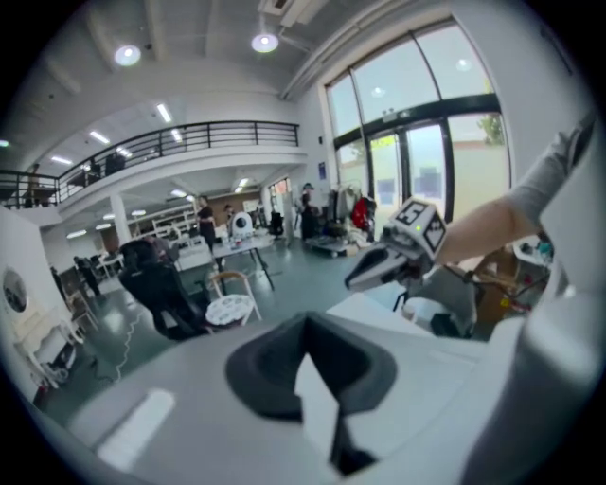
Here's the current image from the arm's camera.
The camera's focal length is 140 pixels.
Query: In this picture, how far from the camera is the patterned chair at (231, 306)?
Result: 43.0 inches.
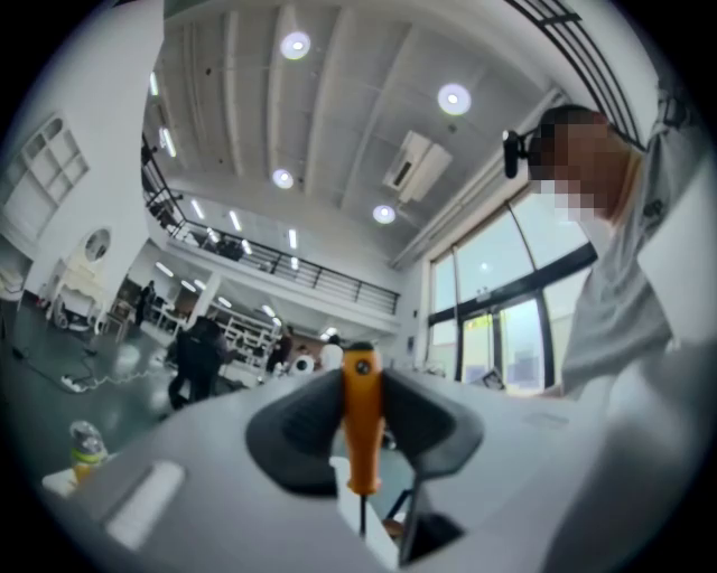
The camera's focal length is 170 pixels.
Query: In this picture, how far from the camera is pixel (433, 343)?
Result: 141.2 inches.
